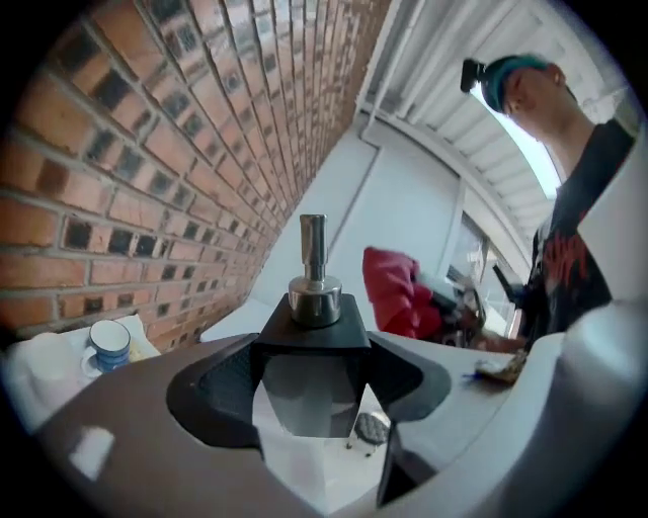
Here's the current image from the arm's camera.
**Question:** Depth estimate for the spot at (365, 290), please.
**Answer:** ~113.5 centimeters.

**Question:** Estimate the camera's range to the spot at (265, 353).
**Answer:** ~8.1 centimeters.

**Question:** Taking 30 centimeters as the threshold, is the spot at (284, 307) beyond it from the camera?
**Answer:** No.

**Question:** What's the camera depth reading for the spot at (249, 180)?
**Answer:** ~45.3 centimeters.

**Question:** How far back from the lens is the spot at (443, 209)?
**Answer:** ~125.5 centimeters.

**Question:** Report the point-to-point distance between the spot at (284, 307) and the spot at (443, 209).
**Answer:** ~172.7 centimeters.

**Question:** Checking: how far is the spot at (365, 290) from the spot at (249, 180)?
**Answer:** ~101.7 centimeters.

